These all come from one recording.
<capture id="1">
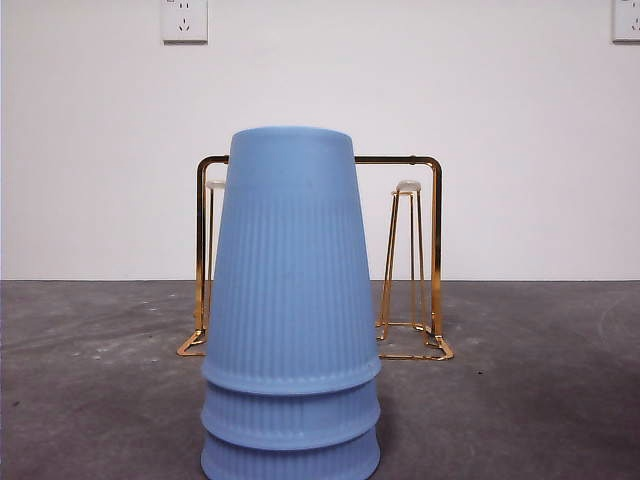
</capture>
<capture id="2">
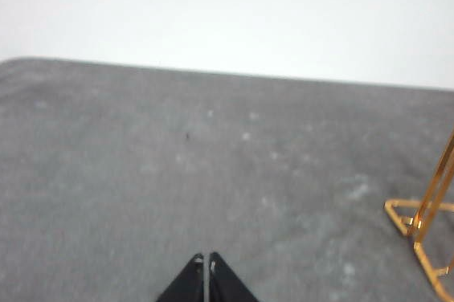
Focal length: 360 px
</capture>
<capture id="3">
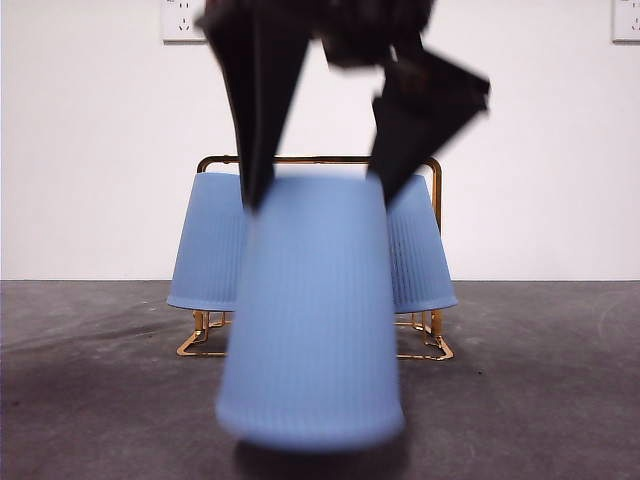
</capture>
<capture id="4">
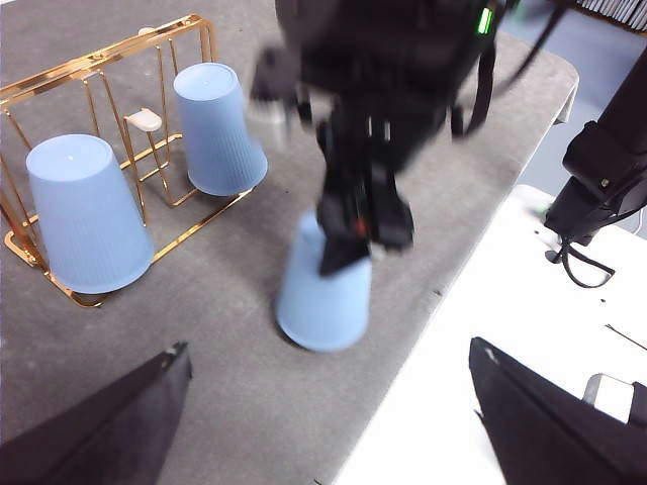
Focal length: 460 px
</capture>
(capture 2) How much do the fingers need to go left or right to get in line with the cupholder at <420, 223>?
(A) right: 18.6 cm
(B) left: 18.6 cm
(A)
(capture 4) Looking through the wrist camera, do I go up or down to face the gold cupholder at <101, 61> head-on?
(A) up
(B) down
(A)
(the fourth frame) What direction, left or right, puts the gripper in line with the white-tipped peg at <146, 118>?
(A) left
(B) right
(A)
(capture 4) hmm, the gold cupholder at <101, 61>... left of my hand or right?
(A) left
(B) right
(A)
